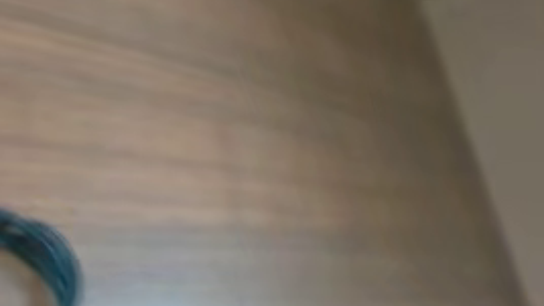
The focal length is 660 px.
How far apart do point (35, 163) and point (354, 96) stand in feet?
1.533

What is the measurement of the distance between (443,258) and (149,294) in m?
0.472

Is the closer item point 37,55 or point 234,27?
point 37,55

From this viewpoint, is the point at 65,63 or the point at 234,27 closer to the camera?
the point at 65,63

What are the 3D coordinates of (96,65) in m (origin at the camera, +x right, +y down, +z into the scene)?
(-0.141, -0.070, 0.516)

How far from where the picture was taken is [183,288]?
50.4cm

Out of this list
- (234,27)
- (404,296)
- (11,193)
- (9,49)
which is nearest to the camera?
(11,193)

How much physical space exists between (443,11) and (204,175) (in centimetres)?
70.1

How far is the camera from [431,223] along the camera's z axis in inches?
33.50

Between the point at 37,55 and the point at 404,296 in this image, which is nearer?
the point at 37,55

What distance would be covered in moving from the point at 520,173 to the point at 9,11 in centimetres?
80.0

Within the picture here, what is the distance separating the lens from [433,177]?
908 millimetres

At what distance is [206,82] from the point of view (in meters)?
0.612

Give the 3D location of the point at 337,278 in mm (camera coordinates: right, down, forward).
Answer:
(63, 121, 656)

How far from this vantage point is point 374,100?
86.0 centimetres

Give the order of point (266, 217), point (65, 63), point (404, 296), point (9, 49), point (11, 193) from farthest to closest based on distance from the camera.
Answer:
point (404, 296) → point (266, 217) → point (65, 63) → point (9, 49) → point (11, 193)

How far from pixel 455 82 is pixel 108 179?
751 millimetres

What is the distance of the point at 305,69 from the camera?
29.71 inches

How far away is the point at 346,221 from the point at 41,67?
365 mm

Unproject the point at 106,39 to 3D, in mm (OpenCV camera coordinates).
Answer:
(-137, -94, 534)

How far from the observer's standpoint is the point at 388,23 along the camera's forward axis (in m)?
0.990

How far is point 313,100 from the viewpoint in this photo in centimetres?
74.6

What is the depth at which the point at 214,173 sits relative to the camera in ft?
1.890
